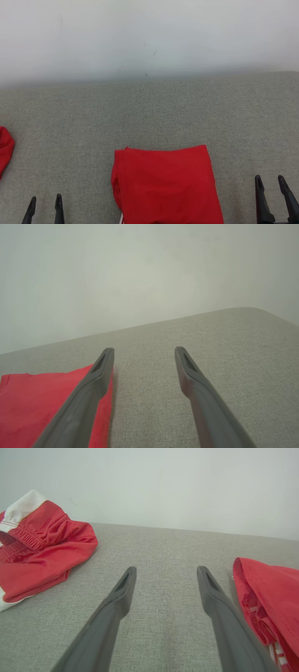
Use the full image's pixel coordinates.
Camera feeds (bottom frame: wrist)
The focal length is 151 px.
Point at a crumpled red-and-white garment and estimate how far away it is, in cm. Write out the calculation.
Pixel: (40, 550)
Endpoints: (1, 513), (54, 585)
Size in the image = √((54 - 1)² + (585 - 513)²) = 89 px
Physical size ≈ 12.8 cm
Distance from the camera = focal length × physical size / size in the image = 151 × 12.8 / 89 = 21.7 cm
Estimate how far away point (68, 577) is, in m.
0.231
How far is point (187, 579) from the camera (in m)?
0.246
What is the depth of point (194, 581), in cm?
24.3
